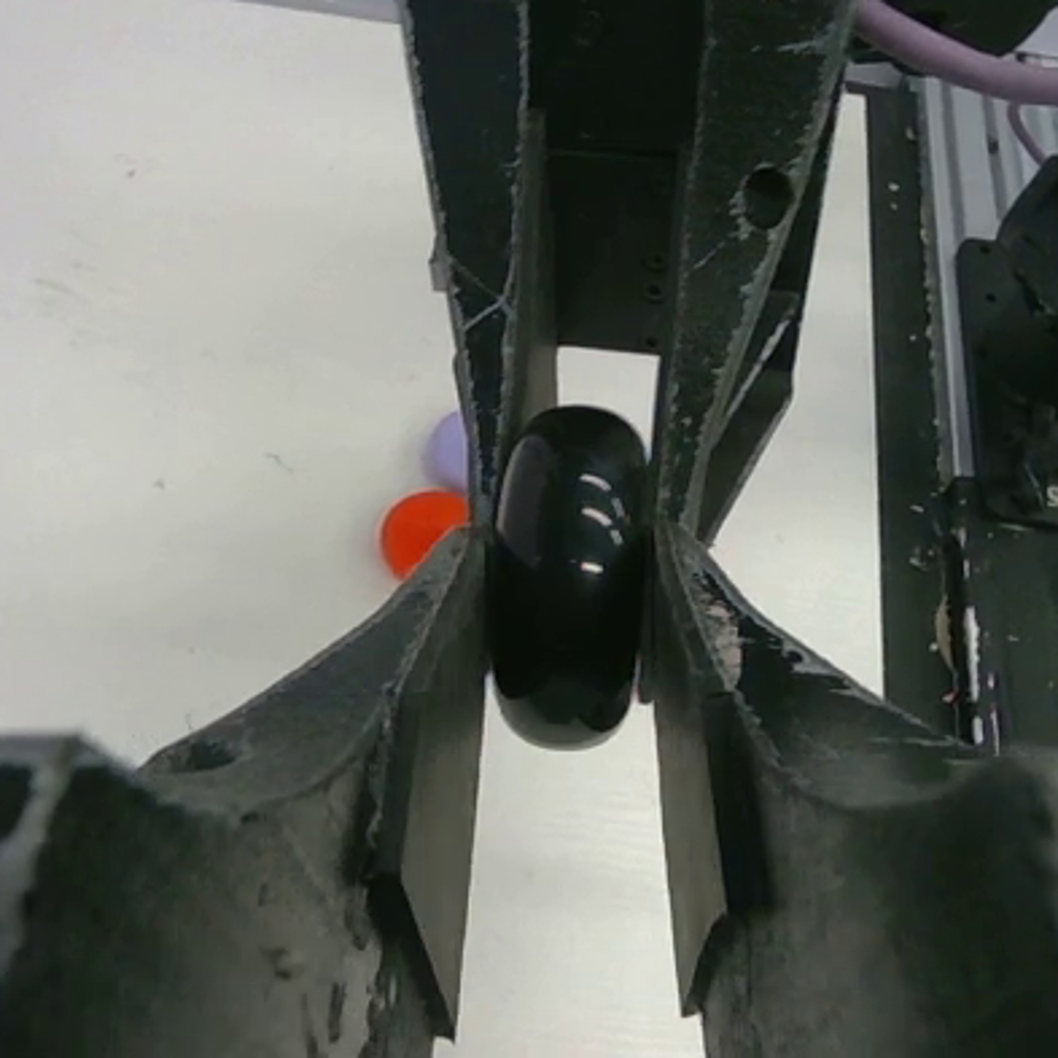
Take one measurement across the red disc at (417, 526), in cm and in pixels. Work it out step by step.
Real size: about 4.3 cm
Endpoints: (386, 555), (454, 494)
Size in the image = sqrt((454 - 386)^2 + (555 - 494)^2) = 91 px
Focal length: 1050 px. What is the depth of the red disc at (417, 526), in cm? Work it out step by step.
Depth = focal length * real size / size in the image = 1050 * 4.3 / 91 = 49.6 cm
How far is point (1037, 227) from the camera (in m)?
0.503
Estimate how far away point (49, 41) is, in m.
0.701
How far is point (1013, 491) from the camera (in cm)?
54.6
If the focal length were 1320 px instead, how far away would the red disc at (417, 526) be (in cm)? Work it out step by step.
Depth = focal length * real size / size in the image = 1320 * 4.3 / 91 = 62.4 cm
